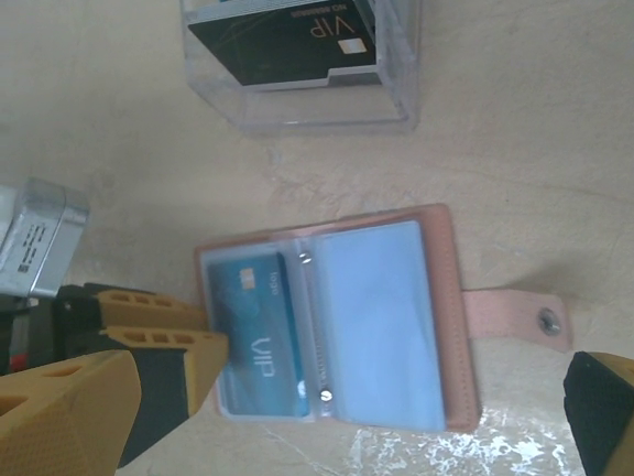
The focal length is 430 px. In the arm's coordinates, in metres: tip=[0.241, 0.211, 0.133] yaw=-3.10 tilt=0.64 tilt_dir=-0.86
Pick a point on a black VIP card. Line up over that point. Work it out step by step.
Black VIP card: pixel (292, 36)
Where the gripper would land: (463, 294)
Error right in the image ≈ -0.065 m
Error up in the image ≈ 0.115 m
Image right, in the arm's axes = (cos(yaw), sin(yaw)) = (cos(-3.10), sin(-3.10)) = (-0.999, -0.042)
Image up, in the arm's axes = (-sin(yaw), cos(yaw)) = (0.042, -0.999)
Move = error right × image right + error up × image up = -0.065 × (-0.999, -0.042) + 0.115 × (0.042, -0.999) = (0.070, -0.112) m
Goal = tip + move = (0.241, 0.211) + (0.070, -0.112) = (0.311, 0.099) m
Length of the move = √(0.070² + (-0.112)²) = 0.132 m
Lined up already (within 0.02 m)? 0.132 ≥ 0.02, so no
